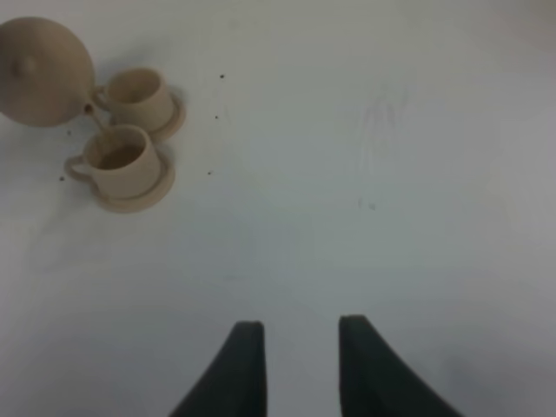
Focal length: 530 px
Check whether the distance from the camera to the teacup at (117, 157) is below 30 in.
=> yes
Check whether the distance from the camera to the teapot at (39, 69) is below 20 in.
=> yes
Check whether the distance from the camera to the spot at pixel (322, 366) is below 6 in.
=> no
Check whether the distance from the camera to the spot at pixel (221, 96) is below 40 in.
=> yes
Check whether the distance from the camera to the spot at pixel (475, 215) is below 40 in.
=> yes
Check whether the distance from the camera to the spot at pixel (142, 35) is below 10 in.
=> no
